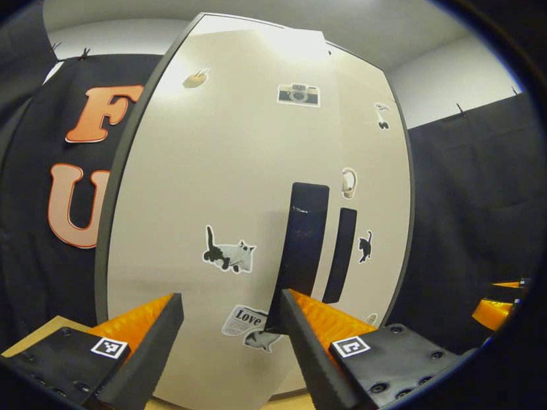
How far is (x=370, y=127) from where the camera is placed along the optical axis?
364mm

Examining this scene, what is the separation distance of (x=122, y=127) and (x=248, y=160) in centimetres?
65.7

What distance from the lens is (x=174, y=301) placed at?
0.125 meters

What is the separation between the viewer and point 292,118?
29.7cm

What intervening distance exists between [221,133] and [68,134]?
767 mm

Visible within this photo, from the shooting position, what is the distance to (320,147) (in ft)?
1.000

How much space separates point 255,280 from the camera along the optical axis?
9.96 inches

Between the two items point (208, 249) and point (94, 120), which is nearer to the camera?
point (208, 249)

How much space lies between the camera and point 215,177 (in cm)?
25.0

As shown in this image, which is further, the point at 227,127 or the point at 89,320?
the point at 89,320

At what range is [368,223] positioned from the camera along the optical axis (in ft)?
1.097

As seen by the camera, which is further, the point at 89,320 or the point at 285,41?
the point at 89,320

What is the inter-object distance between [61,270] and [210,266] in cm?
78.3

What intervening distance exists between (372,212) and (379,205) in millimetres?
25

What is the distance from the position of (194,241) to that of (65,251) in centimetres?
71.5

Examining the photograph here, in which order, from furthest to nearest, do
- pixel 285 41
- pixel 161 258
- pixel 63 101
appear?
1. pixel 63 101
2. pixel 285 41
3. pixel 161 258

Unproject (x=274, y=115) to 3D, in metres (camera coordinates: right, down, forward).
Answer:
(0.007, -0.149, 0.288)

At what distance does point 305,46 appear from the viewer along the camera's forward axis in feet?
1.147

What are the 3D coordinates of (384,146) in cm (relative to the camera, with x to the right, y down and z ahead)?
(23.0, -12.7, 37.2)

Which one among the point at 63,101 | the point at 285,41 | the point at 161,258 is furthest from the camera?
the point at 63,101

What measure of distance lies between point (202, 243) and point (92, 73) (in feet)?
3.569

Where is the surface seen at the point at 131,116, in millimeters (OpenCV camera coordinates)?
(-187, -139, 218)

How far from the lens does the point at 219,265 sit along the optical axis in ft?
0.791
